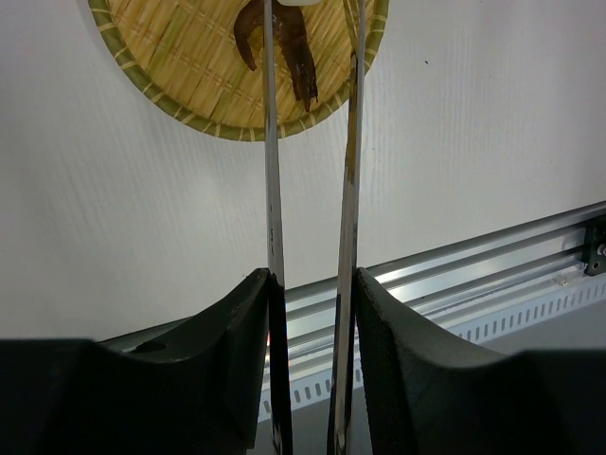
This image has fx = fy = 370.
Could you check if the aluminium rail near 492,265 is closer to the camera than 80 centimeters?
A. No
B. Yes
B.

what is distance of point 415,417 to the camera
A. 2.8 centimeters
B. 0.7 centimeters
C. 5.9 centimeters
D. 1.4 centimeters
C.

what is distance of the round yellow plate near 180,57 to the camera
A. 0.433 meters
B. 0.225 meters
B.

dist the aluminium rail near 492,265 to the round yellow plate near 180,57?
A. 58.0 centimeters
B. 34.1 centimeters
B.

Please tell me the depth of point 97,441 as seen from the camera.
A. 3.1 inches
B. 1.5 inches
B.

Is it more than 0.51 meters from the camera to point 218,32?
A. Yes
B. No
B.

